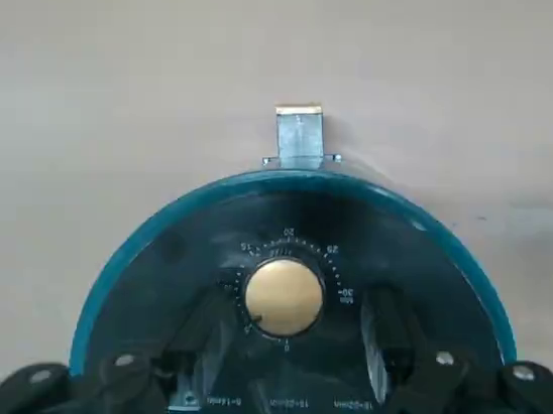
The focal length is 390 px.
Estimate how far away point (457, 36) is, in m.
0.42
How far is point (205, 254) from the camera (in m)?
0.17
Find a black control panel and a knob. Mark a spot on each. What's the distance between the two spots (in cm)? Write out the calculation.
Black control panel: at (332, 223), depth ~ 17.3 cm
Knob: at (285, 297), depth ~ 15.5 cm
Difference in the image plane ~ 3.4 cm
Depth difference = 17.3 - 15.5 = 1.8 cm
Total distance = sqrt(difference in the image plane**2 + depth difference**2) = sqrt(3.4**2 + 1.8**2) = 3.8 cm
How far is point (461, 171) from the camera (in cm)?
42.6
